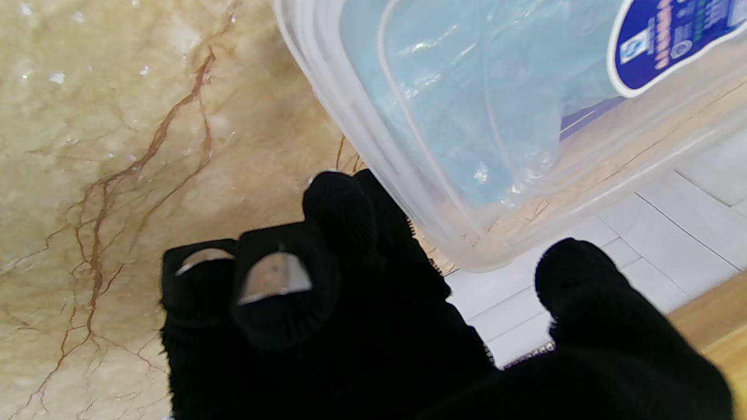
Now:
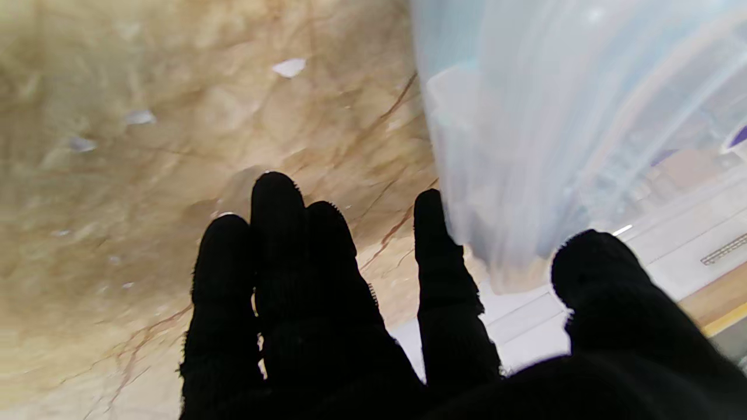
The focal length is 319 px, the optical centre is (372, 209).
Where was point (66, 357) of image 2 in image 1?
[9, 212]
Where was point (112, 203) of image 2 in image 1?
out of view
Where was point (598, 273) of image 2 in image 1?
on the gripper
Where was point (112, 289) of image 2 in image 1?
[38, 79]
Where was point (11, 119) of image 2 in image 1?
out of view
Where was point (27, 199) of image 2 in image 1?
out of view
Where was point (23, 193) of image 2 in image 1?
out of view
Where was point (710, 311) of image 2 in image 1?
out of view
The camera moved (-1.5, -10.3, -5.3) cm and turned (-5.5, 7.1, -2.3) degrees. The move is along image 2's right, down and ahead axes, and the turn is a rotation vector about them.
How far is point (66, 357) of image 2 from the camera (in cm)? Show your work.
Match in image 1: (9, 212)
Lens distortion: too large to triangulate
Estimated depth ~ 17.7 cm
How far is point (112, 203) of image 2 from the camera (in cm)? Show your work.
Match in image 1: out of view, so can't triangulate
Estimated depth ~ 11.5 cm
